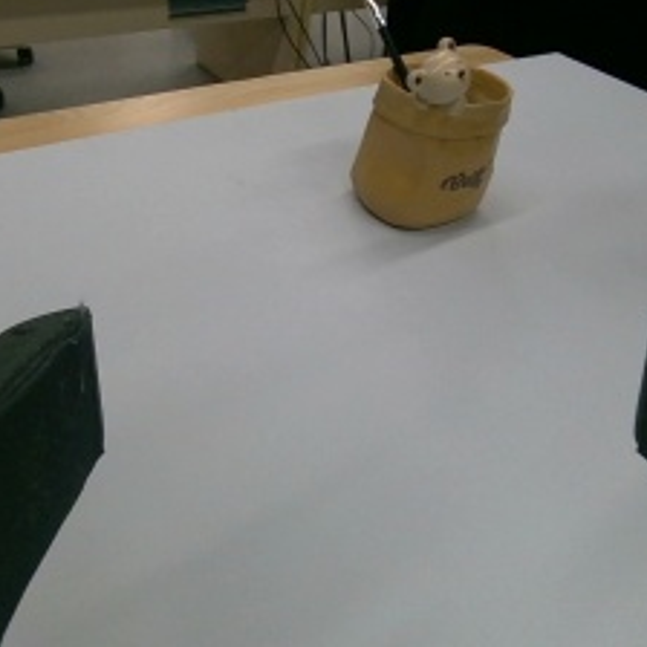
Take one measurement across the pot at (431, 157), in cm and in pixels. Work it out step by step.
Physical span ≈ 7.3 cm
Opposite edges: (369, 128), (491, 162)
Span in the image = sqrt((491 - 369)^2 + (162 - 128)^2) = 127 px
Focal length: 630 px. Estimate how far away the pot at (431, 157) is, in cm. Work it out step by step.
Distance from the camera = focal length * physical span / span in the image = 630 * 7.3 / 127 = 36.2 cm
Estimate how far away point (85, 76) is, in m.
2.029
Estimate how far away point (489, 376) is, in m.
0.287
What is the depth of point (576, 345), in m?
0.309
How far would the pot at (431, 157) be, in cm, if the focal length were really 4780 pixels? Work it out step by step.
Distance from the camera = focal length * physical span / span in the image = 4780 * 7.3 / 127 = 274.8 cm
